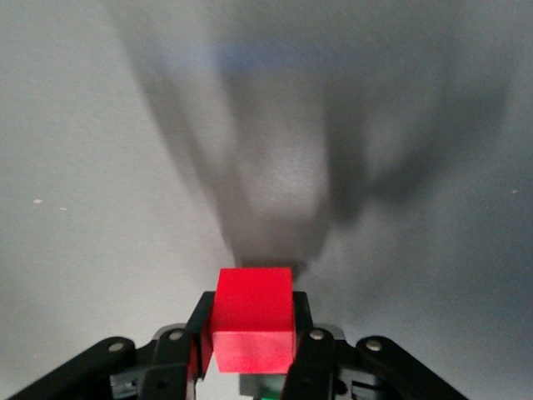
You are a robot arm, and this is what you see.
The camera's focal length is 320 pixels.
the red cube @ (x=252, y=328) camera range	12.9 cm.
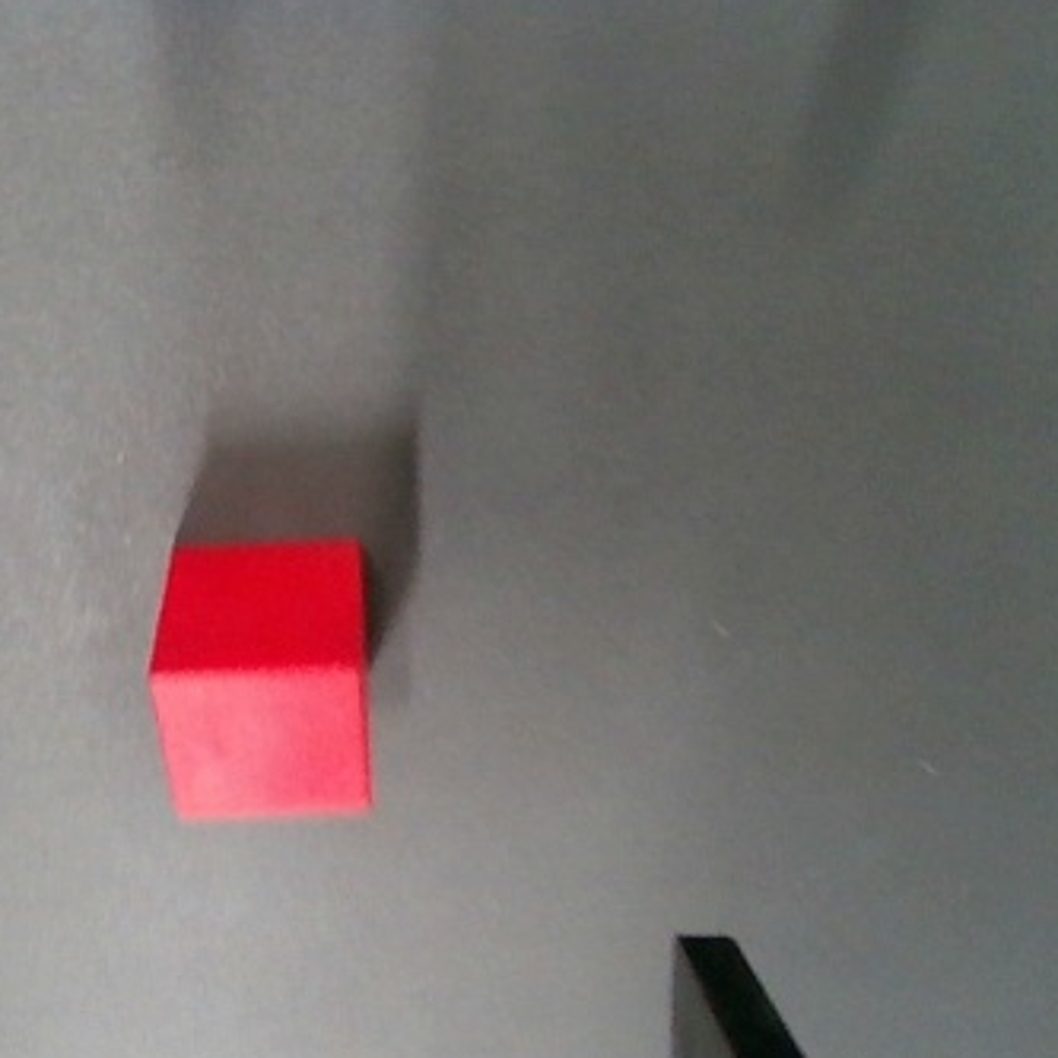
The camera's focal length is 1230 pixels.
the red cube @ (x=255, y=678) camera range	19.8 cm.
